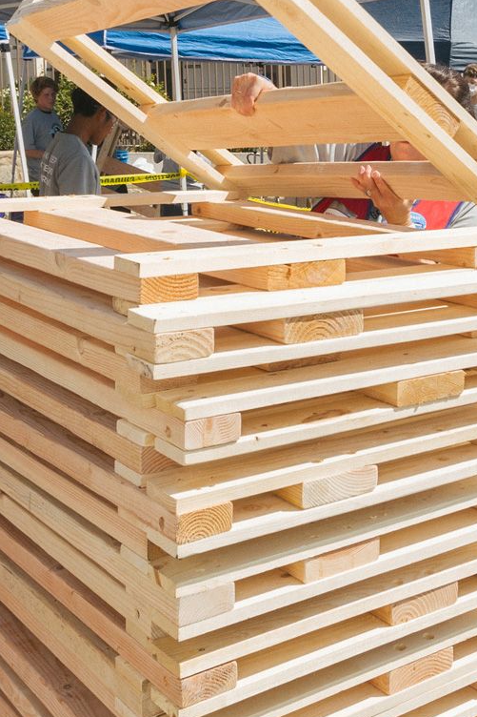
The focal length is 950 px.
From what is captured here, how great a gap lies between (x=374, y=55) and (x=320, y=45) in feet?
0.86

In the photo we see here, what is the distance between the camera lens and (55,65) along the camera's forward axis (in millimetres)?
3125

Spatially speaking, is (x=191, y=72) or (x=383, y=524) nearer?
(x=383, y=524)

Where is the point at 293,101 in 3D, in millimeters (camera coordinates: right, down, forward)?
(139, -645, 2360)

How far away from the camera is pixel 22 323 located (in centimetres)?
219

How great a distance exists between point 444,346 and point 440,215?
1660mm

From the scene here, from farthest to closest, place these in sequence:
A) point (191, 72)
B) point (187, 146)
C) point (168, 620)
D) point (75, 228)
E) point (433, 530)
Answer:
1. point (191, 72)
2. point (187, 146)
3. point (75, 228)
4. point (433, 530)
5. point (168, 620)

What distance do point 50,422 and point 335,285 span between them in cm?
82

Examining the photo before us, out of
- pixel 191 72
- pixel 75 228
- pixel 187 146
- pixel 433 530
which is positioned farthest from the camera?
pixel 191 72

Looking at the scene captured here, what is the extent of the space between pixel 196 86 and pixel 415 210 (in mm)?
24318

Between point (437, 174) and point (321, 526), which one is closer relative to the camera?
point (321, 526)

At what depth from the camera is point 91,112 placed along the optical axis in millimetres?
5974

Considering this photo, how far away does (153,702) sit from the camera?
1.86m

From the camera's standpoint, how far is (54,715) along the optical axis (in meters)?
2.19

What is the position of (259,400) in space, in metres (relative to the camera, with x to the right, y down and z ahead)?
(0.04, 0.07, 1.72)

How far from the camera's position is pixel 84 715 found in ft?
6.88

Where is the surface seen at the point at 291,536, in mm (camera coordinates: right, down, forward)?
(107, 347, 1898)

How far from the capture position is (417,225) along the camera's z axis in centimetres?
327

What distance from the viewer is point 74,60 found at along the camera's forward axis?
3217mm

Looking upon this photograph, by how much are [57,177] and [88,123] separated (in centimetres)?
39

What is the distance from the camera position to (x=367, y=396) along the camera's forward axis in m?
1.98

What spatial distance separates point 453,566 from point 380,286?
2.27ft

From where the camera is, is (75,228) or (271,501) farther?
(75,228)
